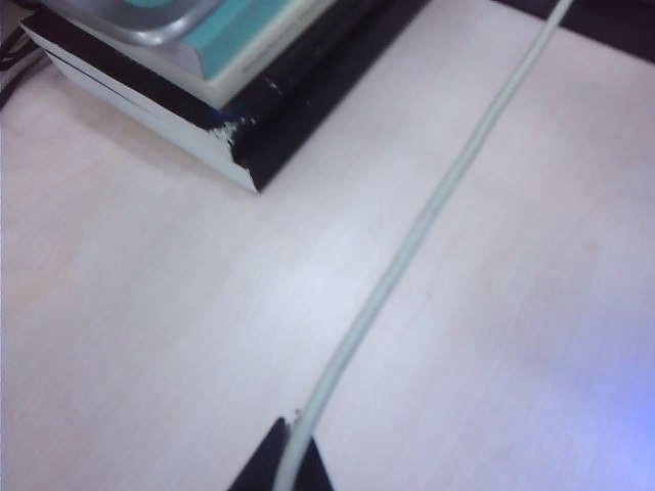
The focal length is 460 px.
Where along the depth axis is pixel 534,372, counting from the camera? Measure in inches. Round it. 11
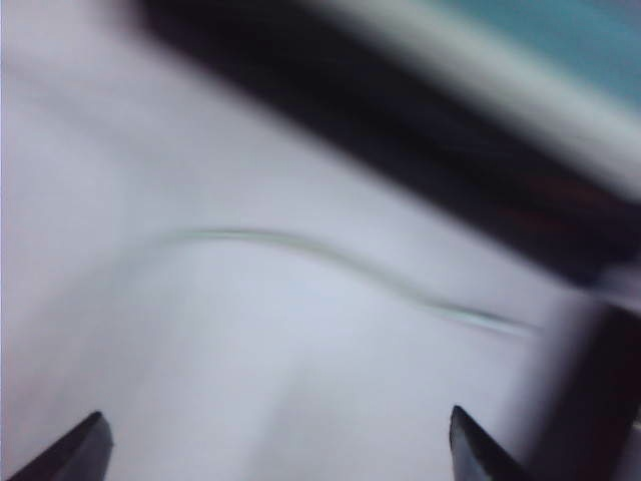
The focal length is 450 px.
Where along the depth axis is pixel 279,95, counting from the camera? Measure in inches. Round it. 8
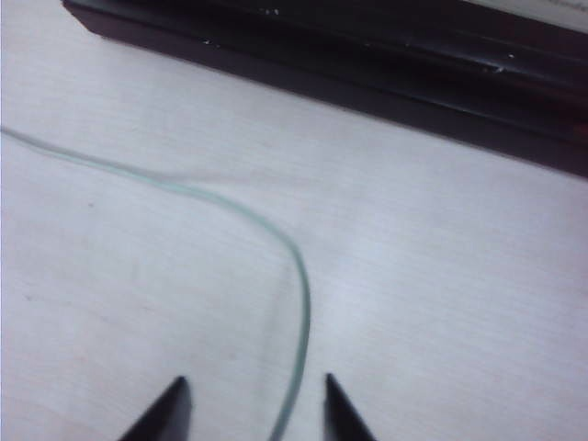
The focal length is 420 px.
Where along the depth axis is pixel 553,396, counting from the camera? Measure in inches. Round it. 7
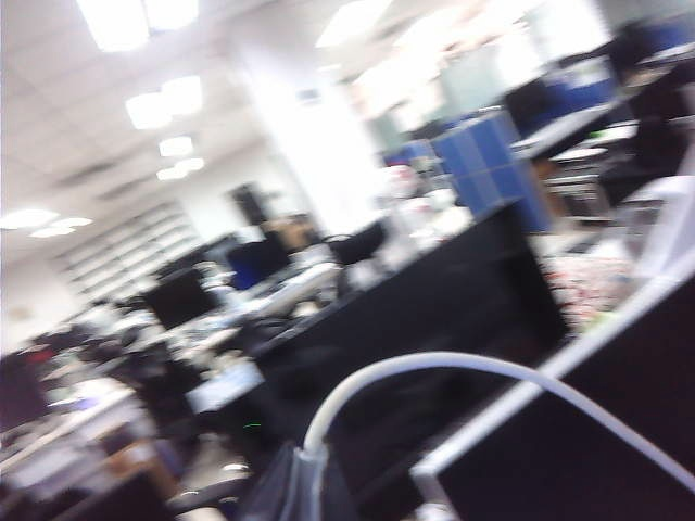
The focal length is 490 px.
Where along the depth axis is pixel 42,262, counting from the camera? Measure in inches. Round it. 166
